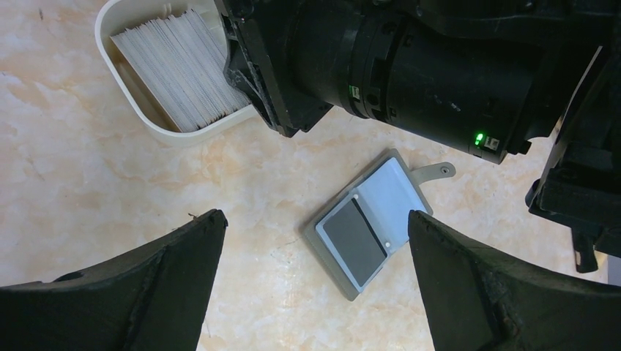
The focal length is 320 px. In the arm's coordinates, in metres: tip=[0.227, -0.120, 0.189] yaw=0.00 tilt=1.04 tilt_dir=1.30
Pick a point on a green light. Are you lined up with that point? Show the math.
Green light: pixel (478, 138)
Where the gripper would land if it went straight down: (239, 213)
Offset right in the picture ≈ 0.037 m
Offset up in the picture ≈ 0.029 m
Picture right, in the arm's axes = (cos(yaw), sin(yaw)) = (cos(0.00), sin(0.00)) = (1.000, 0.000)
Picture up, in the arm's axes = (-sin(yaw), cos(yaw)) = (0.000, 1.000)
Move = offset right × picture right + offset up × picture up = 0.037 × (1.000, 0.000) + 0.029 × (0.000, 1.000) = (0.037, 0.029) m
New position = tip + move = (0.227, -0.120) + (0.037, 0.029) = (0.264, -0.091) m
Distance to move = √(0.037² + 0.029²) = 0.047 m
Lined up (within 0.02 m)? 0.047 ≥ 0.02, so no
